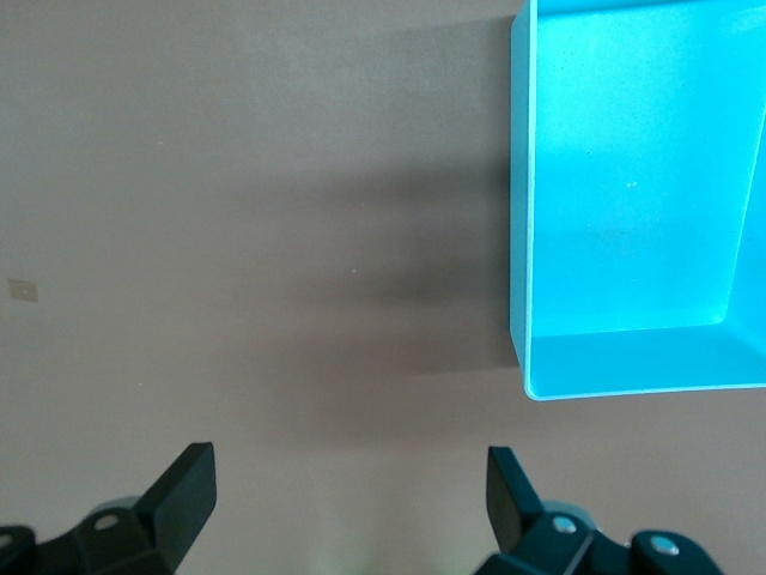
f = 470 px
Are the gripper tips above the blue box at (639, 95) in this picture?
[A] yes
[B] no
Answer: B
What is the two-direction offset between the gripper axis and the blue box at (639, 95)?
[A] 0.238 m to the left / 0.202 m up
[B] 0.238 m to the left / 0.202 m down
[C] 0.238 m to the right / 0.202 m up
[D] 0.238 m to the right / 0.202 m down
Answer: C
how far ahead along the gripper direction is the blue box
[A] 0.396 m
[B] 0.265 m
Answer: B
